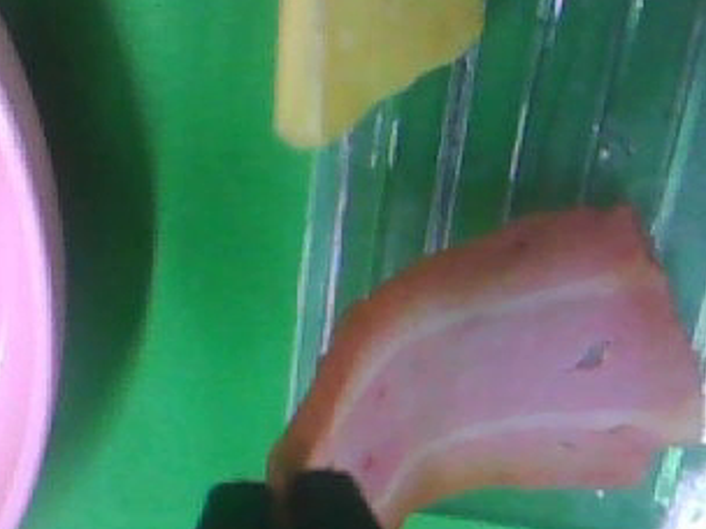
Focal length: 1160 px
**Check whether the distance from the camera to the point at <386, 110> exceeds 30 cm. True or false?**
False

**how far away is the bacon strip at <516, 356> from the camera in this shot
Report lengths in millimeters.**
170

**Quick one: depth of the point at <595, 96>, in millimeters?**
179

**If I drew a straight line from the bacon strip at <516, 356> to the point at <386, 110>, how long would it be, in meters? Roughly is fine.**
0.04

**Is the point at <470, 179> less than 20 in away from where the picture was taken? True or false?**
True

